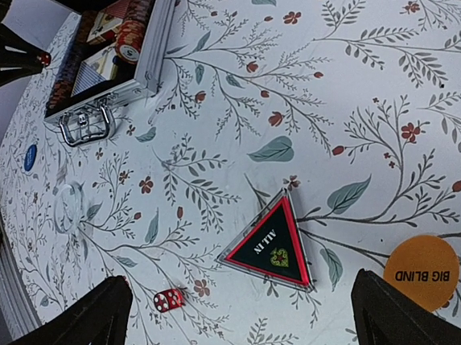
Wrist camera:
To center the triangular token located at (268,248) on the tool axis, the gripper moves 0.020 m to the right and 0.042 m down.
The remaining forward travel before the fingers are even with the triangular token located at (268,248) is 0.066 m.
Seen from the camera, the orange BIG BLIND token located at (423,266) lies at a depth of 0.125 m.
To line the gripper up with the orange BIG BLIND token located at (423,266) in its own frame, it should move 0.108 m to the right and 0.026 m down.
